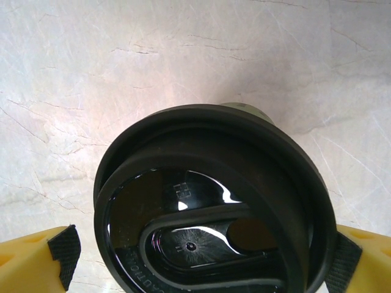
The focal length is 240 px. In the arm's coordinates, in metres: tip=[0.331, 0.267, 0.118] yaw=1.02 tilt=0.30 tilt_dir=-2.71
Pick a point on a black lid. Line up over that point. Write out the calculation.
Black lid: pixel (210, 213)
Where the gripper would land: (196, 237)
Gap right in the picture ≈ 0.009 m
Gap up in the picture ≈ 0.020 m
Picture right, in the arm's axes = (cos(yaw), sin(yaw)) = (cos(1.02), sin(1.02)) = (0.523, 0.852)
Picture up, in the arm's axes = (-sin(yaw), cos(yaw)) = (-0.852, 0.523)
Move = gap right × picture right + gap up × picture up = 0.009 × (0.523, 0.852) + 0.020 × (-0.852, 0.523) = (-0.012, 0.018) m
New position = tip + move = (0.331, 0.267) + (-0.012, 0.018) = (0.319, 0.285) m
Distance to move = √((-0.012)² + 0.018²) = 0.022 m
Lined up already (within 0.02 m)? 0.022 ≥ 0.02, so no
